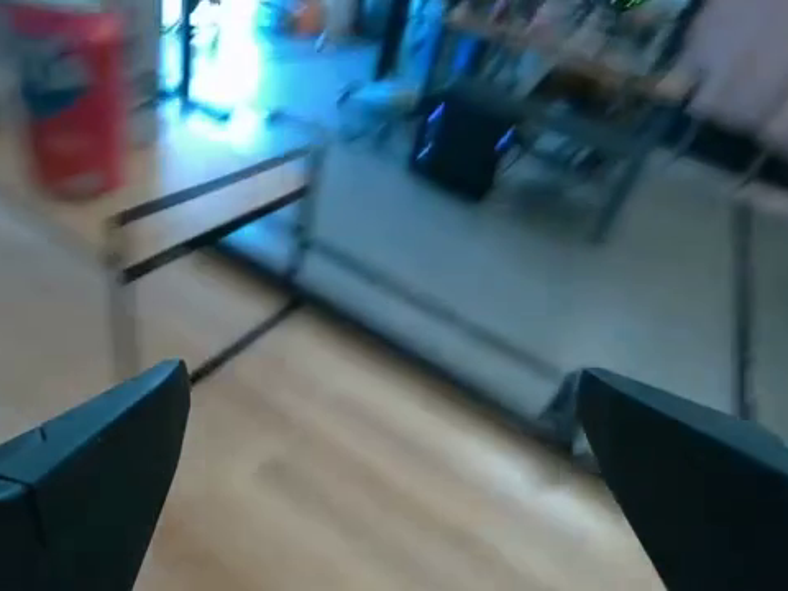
### Which horizontal and vertical shift centers the end effector on the red canned beverage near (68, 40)? In millimeters, please. A rough figure will do. Spell it out.
One hundred seventy millimetres left; eighty-seven millimetres up

### gripper pushed 500 millimetres where it points... still short of the red canned beverage? (Y/N)
N

